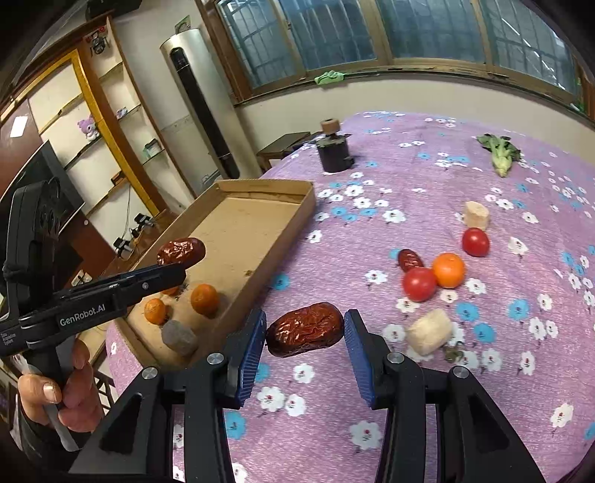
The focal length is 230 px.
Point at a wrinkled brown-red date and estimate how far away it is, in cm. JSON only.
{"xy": [304, 329], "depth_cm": 11.2}
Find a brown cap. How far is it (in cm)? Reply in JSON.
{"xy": [329, 126], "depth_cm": 34.3}
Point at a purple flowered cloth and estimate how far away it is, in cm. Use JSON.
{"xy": [312, 386], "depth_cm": 16.1}
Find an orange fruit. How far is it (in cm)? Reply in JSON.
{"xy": [449, 267], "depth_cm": 17.1}
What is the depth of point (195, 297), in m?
0.224
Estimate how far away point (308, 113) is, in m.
1.427
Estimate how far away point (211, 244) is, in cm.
32.0
